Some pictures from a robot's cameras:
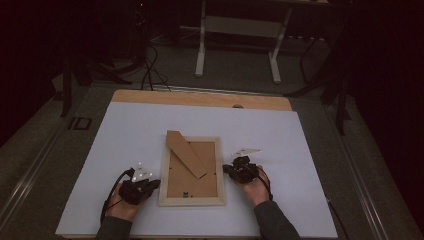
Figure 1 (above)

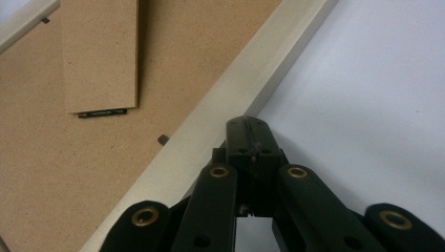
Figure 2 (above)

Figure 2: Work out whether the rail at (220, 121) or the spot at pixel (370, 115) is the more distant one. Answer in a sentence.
The farther one is the spot at pixel (370, 115).
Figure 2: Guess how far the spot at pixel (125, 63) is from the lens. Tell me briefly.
Looks like 5.0in.
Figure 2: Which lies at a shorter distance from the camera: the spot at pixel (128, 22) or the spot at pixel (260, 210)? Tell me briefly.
Closer: the spot at pixel (260, 210)
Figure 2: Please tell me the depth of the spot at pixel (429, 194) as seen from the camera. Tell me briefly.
About 3.8in.
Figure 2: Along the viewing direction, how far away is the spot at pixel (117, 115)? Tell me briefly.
Around 5.1in.
